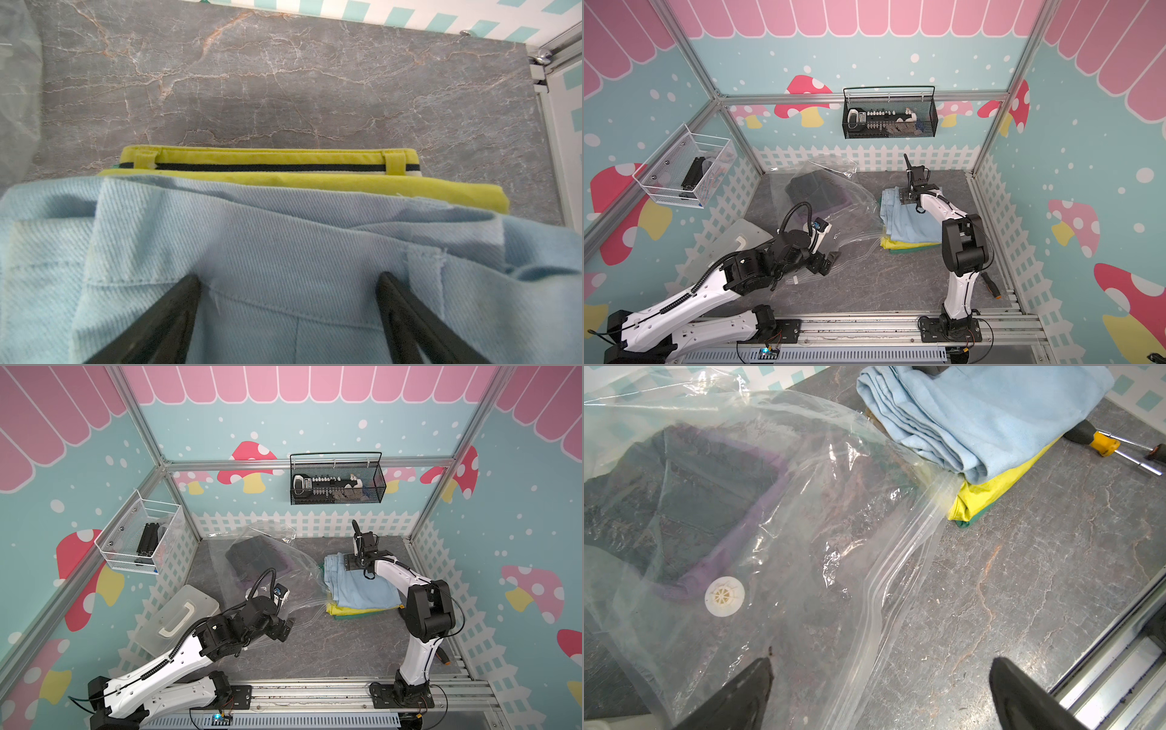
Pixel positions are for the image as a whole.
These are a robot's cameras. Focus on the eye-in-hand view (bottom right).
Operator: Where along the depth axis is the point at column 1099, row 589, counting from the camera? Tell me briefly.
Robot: Its depth is about 316 mm.
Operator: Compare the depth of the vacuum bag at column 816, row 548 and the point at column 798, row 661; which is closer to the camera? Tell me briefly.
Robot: The point at column 798, row 661, by the look of it.
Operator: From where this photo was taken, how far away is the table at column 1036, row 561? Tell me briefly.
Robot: About 335 mm.
